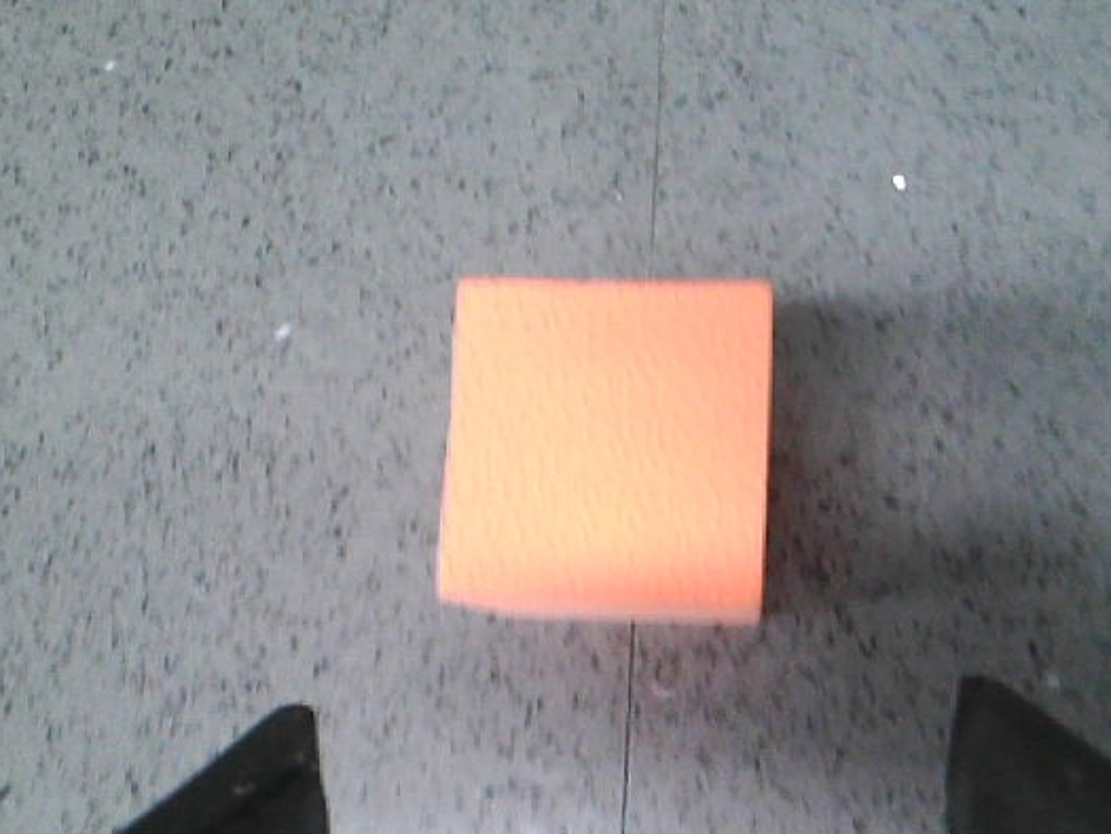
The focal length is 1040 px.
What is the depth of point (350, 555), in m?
0.259
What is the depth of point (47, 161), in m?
0.291
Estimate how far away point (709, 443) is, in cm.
19.2
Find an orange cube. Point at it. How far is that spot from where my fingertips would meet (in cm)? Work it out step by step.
Where the fingertips would meet: pixel (644, 769), depth: about 11.7 cm
Orange cube: pixel (608, 449), depth: about 19.3 cm
Forward = object depth - fingertip depth = 19.3 - 11.7 = 7.6 cm
Right of the fingertips: about -0.5 cm
Down from the fingertips: about -3.8 cm
Straight-line distance = sqrt(forward^2 + right^2 + down^2) = sqrt(7.6^2 + (-0.5)^2 + (-3.8)^2) = 8.5 cm
